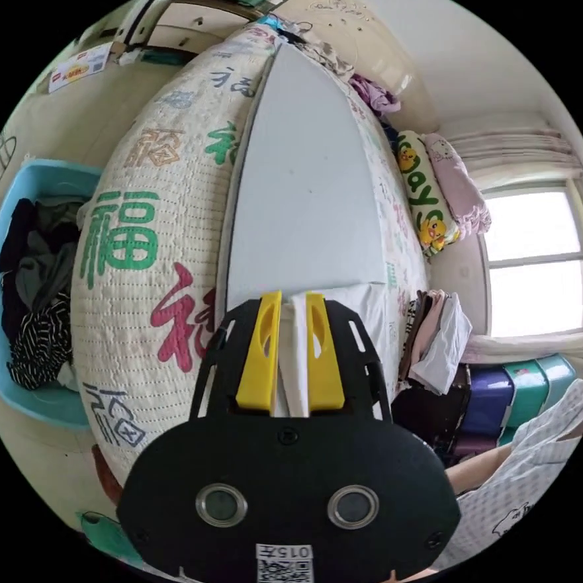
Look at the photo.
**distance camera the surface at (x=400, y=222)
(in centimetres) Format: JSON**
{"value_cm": 76.8}

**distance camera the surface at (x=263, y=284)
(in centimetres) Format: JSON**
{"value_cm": 22.2}

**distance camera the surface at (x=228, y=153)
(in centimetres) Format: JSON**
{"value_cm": 21.9}

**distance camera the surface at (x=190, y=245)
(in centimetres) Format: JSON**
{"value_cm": 18.4}

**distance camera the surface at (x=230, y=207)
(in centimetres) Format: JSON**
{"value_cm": 21.1}

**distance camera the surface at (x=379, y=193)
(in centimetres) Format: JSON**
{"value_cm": 61.2}

